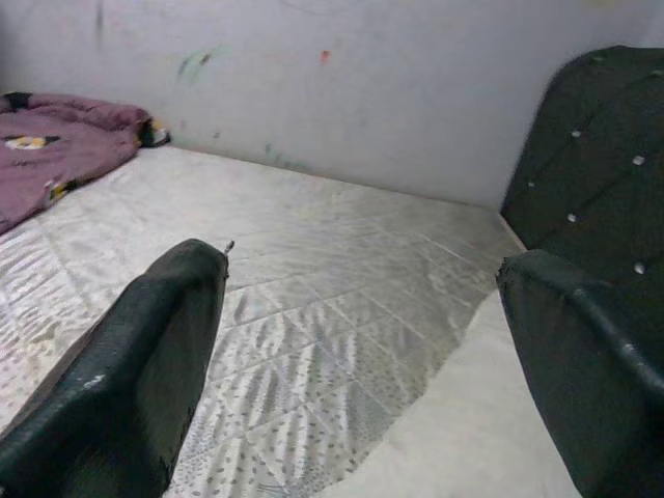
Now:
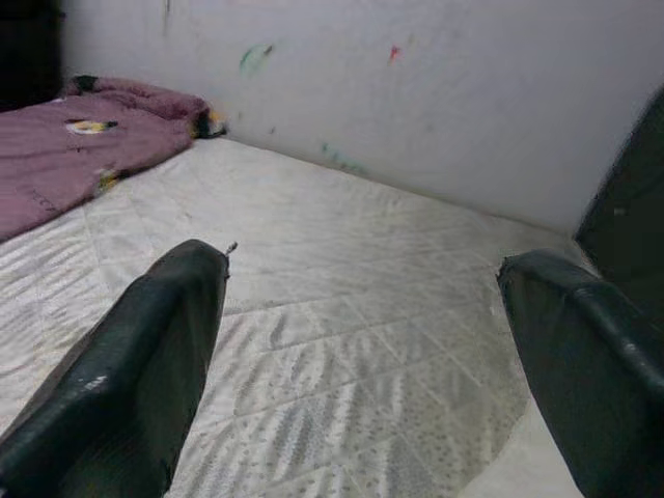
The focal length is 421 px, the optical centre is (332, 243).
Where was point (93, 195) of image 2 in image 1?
[45, 206]
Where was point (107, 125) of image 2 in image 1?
[49, 139]
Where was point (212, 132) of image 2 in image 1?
[156, 140]
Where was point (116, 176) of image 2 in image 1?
[65, 188]
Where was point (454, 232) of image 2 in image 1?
[394, 215]
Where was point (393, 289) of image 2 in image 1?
[342, 267]
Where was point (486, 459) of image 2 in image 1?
[428, 391]
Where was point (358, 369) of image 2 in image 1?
[315, 334]
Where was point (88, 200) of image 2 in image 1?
[40, 211]
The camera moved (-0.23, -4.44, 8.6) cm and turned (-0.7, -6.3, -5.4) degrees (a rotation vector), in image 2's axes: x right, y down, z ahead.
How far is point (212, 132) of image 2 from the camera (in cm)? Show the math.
In image 1: (156, 140)
Lens distortion: small
With the camera's turn undone = (156, 140) rotated by (0.7, 6.3, 5.4) degrees = (218, 125)
Parallax in y = 125 - 132 = -7 px, too small to triangulate
Estimated depth ≈ 135.2 cm
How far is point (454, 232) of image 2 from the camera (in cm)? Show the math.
In image 1: (394, 215)
Lens distortion: small
With the camera's turn undone = (394, 215) rotated by (0.7, 6.3, 5.4) degrees = (445, 217)
Parallax in y = 217 - 232 = -15 px
Pixels from centre = 217 - 243 = -26 px
Depth = (focal length * move down - pixels from centre * move ahead) / parallax = (421 * (-4.44) - (-26) * 8.6) / (-15) = (-1869.24 - (-223.6)) / (-15) = -1645.64 / (-15) = 109.7 cm
